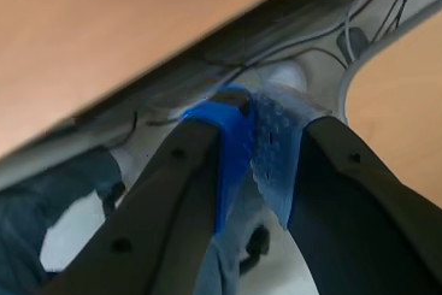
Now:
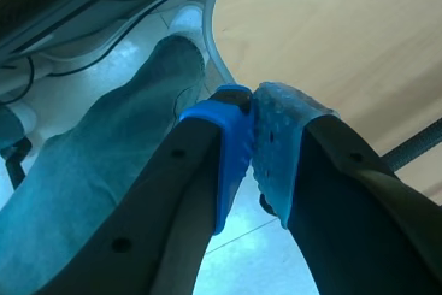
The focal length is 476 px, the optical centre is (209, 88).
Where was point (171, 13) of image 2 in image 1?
[267, 71]
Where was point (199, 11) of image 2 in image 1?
[294, 72]
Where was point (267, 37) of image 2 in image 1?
[397, 119]
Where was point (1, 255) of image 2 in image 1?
hidden
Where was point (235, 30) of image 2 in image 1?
[367, 111]
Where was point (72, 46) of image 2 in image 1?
[171, 97]
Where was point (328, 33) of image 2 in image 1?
out of view
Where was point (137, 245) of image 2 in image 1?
on the gripper
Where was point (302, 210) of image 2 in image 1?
on the gripper
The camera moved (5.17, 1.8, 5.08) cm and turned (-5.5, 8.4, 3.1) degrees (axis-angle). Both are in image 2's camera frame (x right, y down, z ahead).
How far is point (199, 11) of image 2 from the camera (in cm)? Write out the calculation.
Match in image 1: (294, 72)
Lens distortion: small
With the camera's turn undone = (294, 72) rotated by (5.5, -8.4, -3.1) degrees = (222, 24)
Disparity in x = 222 - 199 = 23 px
Pixels from centre = 222 - 209 = 13 px
Depth = (focal length × move right - pixels from centre × move ahead) / disparity = (476 × 5.17 - 13 × 5.08) / 23 = (2460.92 - 66.04) / 23 = 2394.88 / 23 = 104.1 cm
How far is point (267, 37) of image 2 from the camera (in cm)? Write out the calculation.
Match in image 1: (397, 119)
Lens distortion: small
With the camera's turn undone = (397, 119) rotated by (5.5, -8.4, -3.1) degrees = (320, 65)
Disparity in x = 320 - 267 = 53 px
Pixels from centre = 320 - 209 = 111 px
Depth = (focal length × move right - pixels from centre × move ahead) / disparity = (476 × 5.17 - 111 × 5.08) / 53 = (2460.92 - 563.88) / 53 = 1897.04 / 53 = 35.8 cm
